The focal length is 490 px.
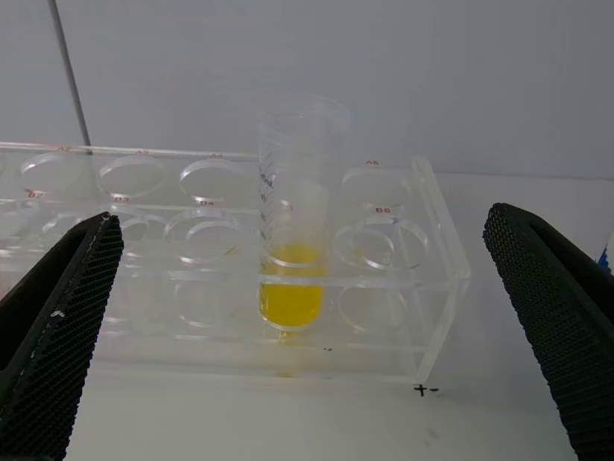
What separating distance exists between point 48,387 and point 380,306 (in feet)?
0.622

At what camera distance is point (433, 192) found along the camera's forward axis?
0.694ft

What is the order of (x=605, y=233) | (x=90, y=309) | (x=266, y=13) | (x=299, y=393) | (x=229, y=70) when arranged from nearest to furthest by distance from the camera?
(x=90, y=309) < (x=299, y=393) < (x=266, y=13) < (x=229, y=70) < (x=605, y=233)

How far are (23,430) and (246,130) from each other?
28.3cm

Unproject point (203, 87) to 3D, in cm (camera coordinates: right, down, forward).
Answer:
(-6.8, -9.2, 31.2)

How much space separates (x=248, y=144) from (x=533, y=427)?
0.781 ft

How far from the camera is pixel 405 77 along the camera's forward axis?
0.315 m

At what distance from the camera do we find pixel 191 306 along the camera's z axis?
0.774ft

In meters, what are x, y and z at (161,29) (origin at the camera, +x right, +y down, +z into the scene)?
(-0.088, -0.120, 0.286)

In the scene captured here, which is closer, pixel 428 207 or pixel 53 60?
pixel 428 207

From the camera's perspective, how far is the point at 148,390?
21.1 cm

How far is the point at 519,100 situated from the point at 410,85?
2.90 inches

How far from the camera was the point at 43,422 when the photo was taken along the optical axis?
76mm

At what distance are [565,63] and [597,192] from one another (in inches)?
3.98

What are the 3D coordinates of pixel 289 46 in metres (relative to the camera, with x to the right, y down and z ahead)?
(-0.011, -0.112, 0.298)

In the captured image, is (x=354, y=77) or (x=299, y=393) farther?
(x=354, y=77)

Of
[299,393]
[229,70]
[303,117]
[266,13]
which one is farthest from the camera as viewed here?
[229,70]

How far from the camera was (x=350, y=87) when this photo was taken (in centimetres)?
31.8

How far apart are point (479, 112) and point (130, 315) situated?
25.5 centimetres

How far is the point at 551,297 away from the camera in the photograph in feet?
0.328

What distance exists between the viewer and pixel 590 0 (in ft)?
0.955

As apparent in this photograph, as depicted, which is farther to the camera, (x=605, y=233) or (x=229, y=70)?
(x=605, y=233)

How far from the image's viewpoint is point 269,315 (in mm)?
202
